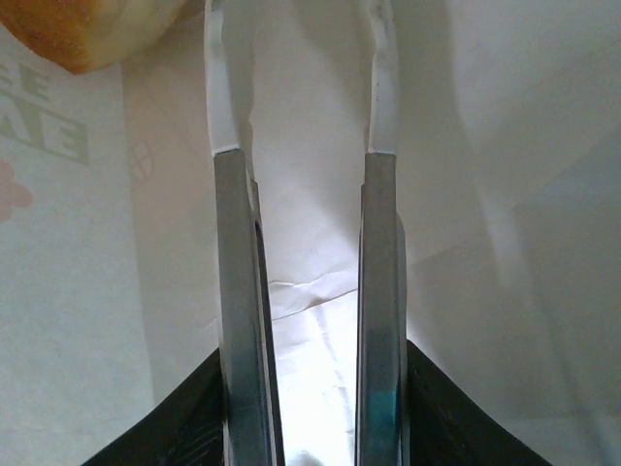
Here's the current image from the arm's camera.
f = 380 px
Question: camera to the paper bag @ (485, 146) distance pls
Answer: Depth: 0.151 meters.

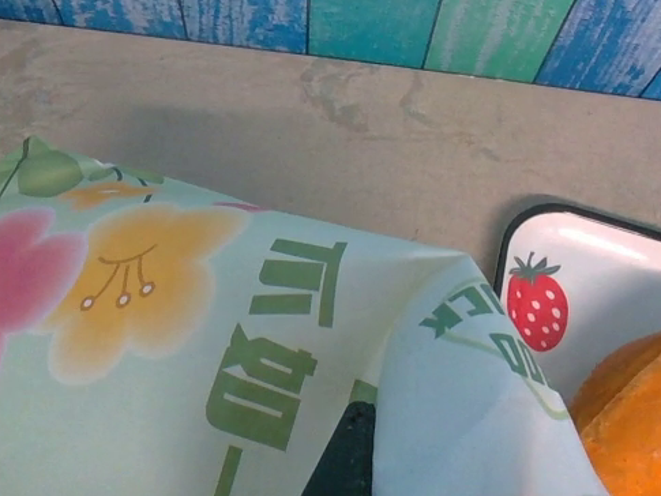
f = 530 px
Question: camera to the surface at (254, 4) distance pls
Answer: Depth: 0.396 meters.

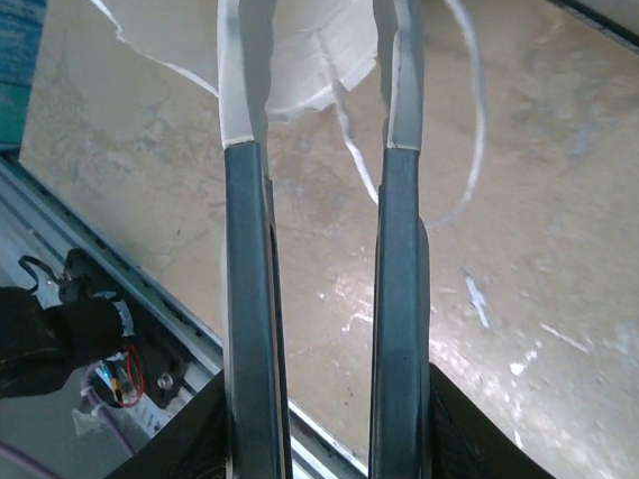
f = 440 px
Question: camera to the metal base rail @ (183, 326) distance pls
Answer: Depth: 0.411 meters.

